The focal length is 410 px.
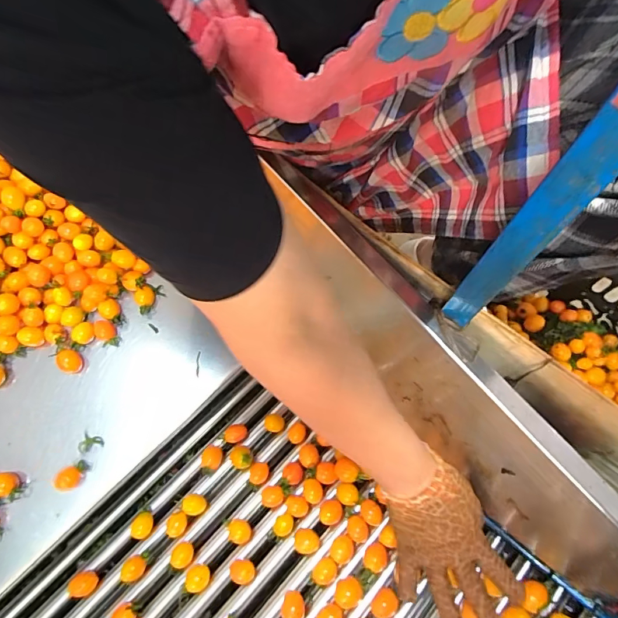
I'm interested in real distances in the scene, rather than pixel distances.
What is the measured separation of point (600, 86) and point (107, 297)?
0.540 meters

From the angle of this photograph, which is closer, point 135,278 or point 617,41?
point 617,41

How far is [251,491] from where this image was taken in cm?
51.5

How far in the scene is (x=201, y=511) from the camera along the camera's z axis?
0.509 meters

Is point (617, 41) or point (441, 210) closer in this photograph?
point (617, 41)

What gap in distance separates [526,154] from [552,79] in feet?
0.168

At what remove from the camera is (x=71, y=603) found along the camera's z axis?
1.593ft

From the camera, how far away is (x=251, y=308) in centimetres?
21.2

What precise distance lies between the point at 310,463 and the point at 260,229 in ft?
1.226

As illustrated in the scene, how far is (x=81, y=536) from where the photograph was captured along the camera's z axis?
530 millimetres

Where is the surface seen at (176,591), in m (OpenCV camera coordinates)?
(-0.147, 0.312, 0.463)

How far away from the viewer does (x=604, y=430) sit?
371 millimetres

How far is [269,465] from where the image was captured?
0.531 metres

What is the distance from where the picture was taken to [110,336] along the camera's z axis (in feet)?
1.760

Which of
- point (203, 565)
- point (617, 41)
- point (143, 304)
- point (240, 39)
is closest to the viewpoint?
point (240, 39)

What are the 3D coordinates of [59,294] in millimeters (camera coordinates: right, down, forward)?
(-317, -18, 521)

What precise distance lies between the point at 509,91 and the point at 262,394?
1.495 feet

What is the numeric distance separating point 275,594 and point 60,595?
261 mm

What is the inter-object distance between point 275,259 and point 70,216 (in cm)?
46.4

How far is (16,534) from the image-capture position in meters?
0.478

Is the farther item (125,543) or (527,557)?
(125,543)

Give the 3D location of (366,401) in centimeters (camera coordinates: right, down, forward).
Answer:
(3.9, 6.3, 28.6)

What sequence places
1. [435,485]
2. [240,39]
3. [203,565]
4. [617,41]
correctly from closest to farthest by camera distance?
[240,39], [617,41], [435,485], [203,565]
